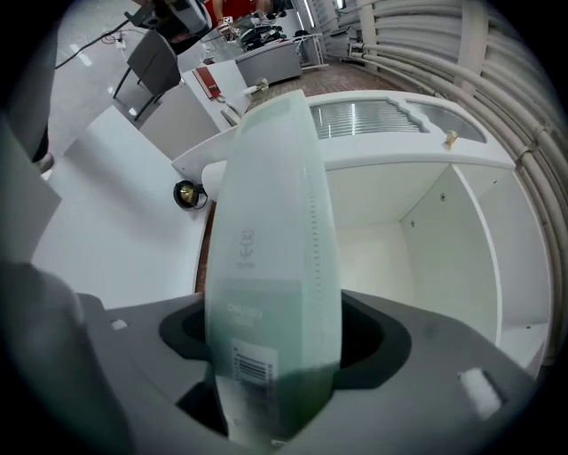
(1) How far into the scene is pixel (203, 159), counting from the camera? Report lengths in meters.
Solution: Depth: 0.47 meters.
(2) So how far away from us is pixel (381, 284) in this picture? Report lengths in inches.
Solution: I'd say 11 inches.
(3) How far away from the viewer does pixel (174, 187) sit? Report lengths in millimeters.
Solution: Its depth is about 484 millimeters.
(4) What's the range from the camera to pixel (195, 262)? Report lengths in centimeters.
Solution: Depth: 50 centimeters.
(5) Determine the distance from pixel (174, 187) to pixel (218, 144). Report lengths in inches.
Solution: approx 11 inches
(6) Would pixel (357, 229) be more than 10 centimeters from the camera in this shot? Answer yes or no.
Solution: Yes
